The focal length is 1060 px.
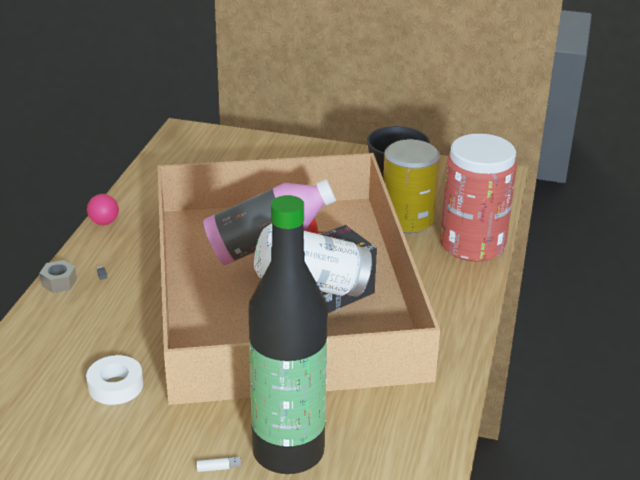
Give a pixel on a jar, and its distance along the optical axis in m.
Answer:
(478, 197), 1.346 m

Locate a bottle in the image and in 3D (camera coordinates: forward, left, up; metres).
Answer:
(254, 215), at (1.293, 0.080, 0.030)

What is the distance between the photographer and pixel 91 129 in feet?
11.32

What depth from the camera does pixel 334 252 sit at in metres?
1.21

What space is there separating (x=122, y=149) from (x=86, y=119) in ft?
0.82

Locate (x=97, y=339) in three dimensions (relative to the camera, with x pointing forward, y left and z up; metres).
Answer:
(1.261, 0.264, -0.118)

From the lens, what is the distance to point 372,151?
1509 mm

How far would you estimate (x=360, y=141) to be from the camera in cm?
198.5

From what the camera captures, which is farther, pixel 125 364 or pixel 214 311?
pixel 214 311

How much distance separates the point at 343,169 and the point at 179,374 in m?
0.47

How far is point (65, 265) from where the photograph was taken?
4.432 feet

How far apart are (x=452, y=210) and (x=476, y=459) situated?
1.02 m

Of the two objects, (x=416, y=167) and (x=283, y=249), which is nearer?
(x=283, y=249)

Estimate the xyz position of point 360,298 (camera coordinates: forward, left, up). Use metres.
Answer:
(1.327, -0.051, -0.073)

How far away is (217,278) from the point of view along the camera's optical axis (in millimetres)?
1362

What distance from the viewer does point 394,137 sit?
1.57m

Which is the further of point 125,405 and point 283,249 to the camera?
point 125,405

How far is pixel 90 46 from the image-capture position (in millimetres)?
4002

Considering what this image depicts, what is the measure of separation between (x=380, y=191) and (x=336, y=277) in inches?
10.32
